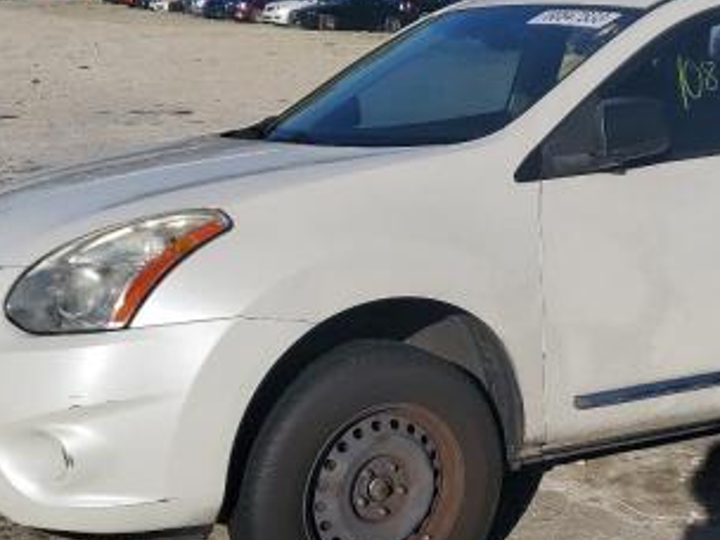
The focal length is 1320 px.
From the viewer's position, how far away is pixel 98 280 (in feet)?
11.3

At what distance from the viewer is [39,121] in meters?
15.9

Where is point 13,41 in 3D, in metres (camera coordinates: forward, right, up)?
(30.99, -7.84, 5.18)

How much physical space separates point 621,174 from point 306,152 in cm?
96

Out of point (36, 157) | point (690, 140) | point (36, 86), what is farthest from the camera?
point (36, 86)

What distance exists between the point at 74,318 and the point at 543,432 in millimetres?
1376

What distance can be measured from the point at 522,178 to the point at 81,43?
28122mm

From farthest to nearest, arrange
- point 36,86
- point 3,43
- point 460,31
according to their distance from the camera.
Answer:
1. point 3,43
2. point 36,86
3. point 460,31

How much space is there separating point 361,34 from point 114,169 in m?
35.4

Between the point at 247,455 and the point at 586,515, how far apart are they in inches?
57.8

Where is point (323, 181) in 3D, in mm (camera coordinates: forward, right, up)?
(3626, -98, 241)

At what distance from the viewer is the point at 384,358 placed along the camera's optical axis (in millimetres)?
3548

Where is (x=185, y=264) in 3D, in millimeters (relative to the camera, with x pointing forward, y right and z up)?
(3402, -438, 14)

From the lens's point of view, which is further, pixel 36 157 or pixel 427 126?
pixel 36 157

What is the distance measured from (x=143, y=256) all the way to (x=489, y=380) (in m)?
1.05

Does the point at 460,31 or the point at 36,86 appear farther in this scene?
the point at 36,86

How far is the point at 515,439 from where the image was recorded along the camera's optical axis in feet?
12.6

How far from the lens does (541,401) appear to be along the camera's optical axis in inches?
150

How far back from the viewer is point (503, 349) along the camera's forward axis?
12.3 feet

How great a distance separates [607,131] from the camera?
380 cm

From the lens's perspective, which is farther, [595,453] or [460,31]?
[460,31]

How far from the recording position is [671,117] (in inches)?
162

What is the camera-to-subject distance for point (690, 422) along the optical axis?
413cm
